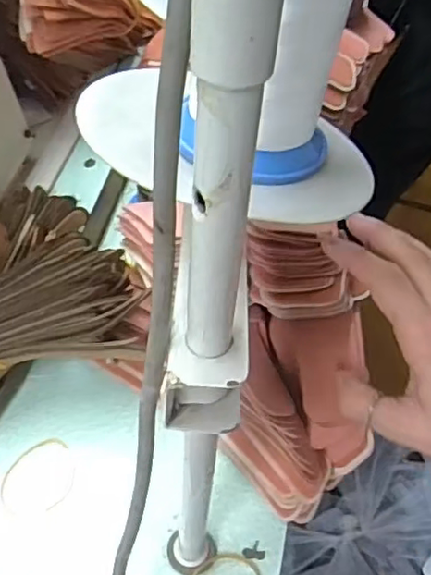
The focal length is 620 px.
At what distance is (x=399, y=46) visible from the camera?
3.817 ft

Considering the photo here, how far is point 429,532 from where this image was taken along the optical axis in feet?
2.955

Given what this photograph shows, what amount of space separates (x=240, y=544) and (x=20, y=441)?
0.536 ft

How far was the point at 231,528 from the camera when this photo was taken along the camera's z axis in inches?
15.30

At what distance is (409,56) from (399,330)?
98.5cm

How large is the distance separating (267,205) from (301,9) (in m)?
0.071

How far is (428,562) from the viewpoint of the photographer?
0.870 metres

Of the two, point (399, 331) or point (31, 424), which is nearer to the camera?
point (399, 331)

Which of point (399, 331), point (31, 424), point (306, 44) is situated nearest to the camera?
point (306, 44)

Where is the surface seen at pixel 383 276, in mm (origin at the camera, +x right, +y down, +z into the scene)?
(85, -5, 319)

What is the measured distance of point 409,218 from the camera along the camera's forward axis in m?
1.588

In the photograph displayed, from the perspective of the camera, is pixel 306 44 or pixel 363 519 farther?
pixel 363 519

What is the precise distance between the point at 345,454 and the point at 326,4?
0.275 m

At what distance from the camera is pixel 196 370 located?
0.689 ft

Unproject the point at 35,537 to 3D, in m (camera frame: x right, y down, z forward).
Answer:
(-0.114, 0.158, 0.383)

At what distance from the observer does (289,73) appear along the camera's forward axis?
0.245 m

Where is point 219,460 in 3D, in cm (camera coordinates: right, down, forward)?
(0.3, 11.6, 41.0)

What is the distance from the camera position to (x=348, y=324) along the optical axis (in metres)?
0.405

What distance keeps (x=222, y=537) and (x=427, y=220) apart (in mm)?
1282

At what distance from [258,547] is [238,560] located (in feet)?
0.050

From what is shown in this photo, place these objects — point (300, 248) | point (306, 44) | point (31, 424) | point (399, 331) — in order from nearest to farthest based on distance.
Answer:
point (306, 44), point (399, 331), point (300, 248), point (31, 424)

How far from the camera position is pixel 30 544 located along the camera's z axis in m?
0.380
